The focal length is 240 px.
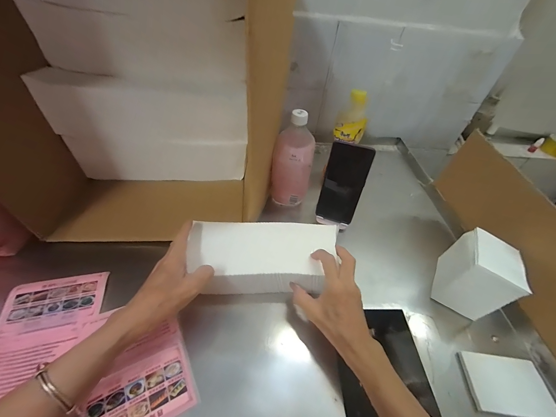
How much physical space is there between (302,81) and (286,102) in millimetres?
66

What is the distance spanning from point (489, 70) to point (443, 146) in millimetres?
215

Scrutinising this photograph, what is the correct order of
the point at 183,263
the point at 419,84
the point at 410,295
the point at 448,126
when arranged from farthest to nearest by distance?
the point at 448,126, the point at 419,84, the point at 410,295, the point at 183,263

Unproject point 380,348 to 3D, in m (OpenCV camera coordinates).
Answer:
(0.134, 0.182, 0.308)

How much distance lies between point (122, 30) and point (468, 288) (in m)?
0.748

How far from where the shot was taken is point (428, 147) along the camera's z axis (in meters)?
0.756

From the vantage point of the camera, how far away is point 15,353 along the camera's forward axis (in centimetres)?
30.2

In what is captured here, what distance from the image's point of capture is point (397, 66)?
59.7 cm

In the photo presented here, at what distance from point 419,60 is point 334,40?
224mm

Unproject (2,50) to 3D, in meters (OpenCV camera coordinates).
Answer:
(-0.431, -0.246, 0.371)

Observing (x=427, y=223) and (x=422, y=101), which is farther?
(x=422, y=101)

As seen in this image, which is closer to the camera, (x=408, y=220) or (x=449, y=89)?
(x=408, y=220)

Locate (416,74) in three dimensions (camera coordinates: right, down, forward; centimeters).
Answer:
(35.9, -35.0, 61.7)

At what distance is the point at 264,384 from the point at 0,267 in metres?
0.501

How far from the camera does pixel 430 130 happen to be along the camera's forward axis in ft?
2.366

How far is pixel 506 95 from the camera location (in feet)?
3.782

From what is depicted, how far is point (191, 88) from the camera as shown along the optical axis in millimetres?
632

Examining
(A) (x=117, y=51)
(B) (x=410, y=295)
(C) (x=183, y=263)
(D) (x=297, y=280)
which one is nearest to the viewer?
(C) (x=183, y=263)

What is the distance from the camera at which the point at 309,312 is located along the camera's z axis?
1.109ft

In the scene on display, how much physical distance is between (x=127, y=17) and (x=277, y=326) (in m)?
0.676

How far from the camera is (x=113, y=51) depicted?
469 mm

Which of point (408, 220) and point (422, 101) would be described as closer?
point (408, 220)

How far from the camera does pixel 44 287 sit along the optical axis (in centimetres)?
36.1
